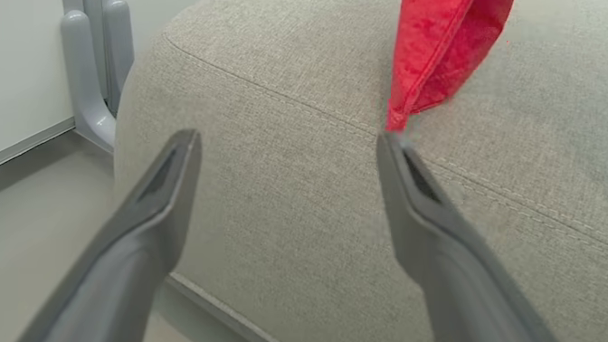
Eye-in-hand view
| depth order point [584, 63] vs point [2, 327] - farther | Point [2, 327] |
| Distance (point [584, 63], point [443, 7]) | 0.178 m |
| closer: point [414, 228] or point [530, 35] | Point [414, 228] |
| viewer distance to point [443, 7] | 0.243 m |
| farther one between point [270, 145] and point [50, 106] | Point [50, 106] |
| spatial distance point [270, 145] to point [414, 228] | 0.224 m |
